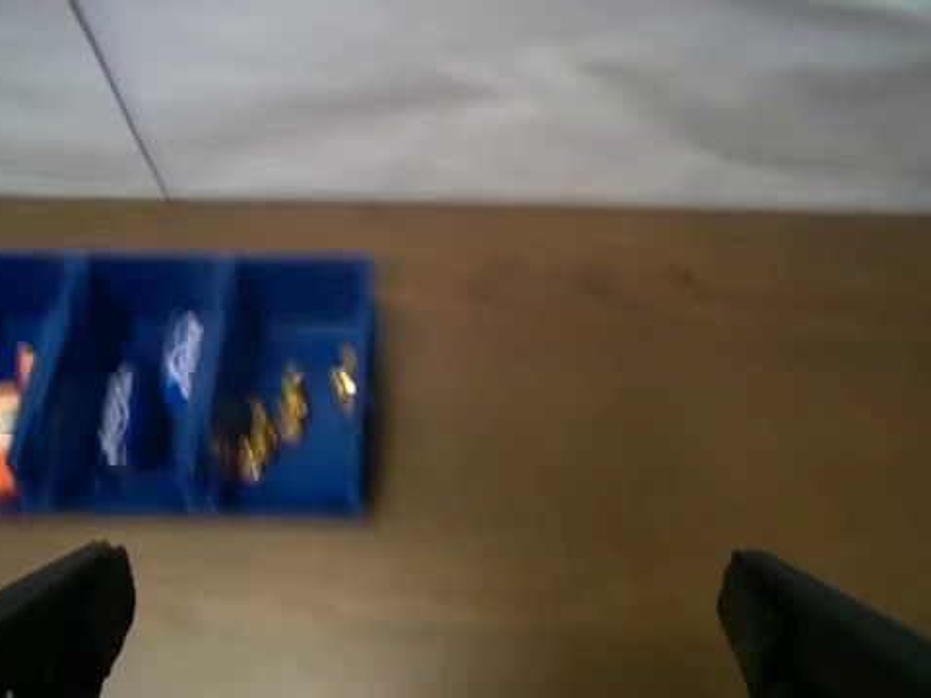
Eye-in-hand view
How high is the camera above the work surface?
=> Approximately 421 mm
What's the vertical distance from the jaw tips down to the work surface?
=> Approximately 319 mm
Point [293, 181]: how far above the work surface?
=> Approximately 27 mm
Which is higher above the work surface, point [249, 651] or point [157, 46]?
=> Point [157, 46]
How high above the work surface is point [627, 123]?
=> Approximately 95 mm
